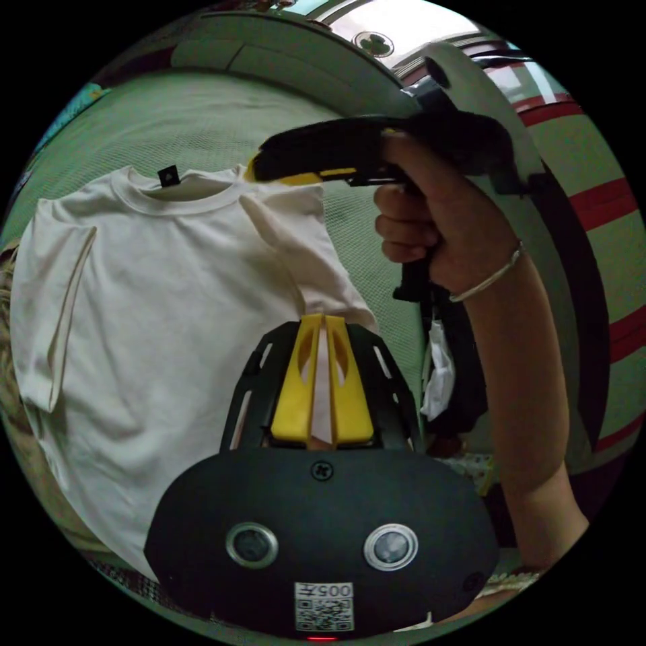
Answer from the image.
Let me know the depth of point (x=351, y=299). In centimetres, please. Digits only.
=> 27.6
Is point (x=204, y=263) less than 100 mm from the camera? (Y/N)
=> N
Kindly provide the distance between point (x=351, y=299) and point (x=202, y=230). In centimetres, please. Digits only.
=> 22.1
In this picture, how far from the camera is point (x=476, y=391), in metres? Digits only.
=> 0.301
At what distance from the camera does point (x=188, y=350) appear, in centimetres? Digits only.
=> 15.8
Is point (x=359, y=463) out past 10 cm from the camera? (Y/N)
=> N
